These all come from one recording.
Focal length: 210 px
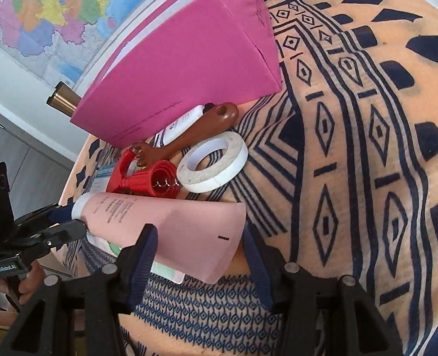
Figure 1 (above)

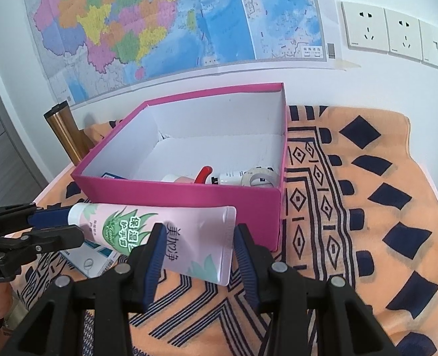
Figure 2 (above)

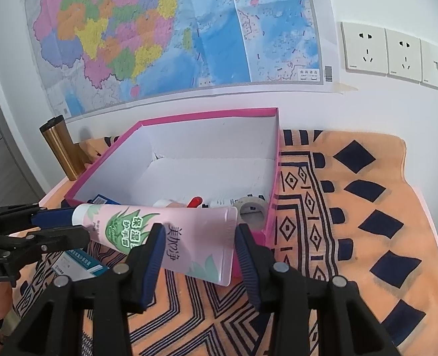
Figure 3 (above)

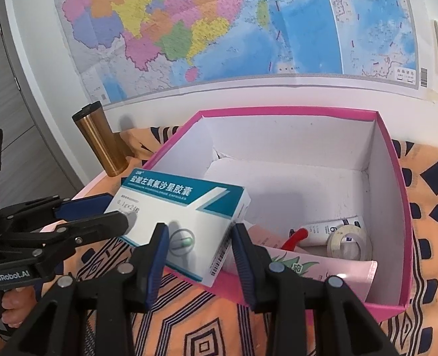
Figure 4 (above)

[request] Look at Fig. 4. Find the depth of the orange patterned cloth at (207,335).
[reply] 0.169 m.
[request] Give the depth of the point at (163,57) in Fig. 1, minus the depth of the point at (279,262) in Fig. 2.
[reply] 0.063 m.
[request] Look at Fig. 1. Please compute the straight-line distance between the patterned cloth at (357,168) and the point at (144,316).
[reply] 0.190 m.
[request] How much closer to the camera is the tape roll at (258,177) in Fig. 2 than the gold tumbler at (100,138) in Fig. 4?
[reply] 0.149 m.
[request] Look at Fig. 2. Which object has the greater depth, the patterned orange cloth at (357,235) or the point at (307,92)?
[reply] The point at (307,92).
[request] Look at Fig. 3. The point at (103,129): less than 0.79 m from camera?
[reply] Yes.
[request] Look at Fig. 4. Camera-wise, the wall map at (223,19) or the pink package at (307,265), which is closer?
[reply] The pink package.
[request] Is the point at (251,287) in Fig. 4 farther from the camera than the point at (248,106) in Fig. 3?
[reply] No.
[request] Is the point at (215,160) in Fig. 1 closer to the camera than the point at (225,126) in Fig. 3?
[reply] Yes.
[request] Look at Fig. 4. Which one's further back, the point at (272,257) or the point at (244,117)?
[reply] The point at (244,117).
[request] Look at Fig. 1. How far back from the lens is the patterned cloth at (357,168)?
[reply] 0.100 m.
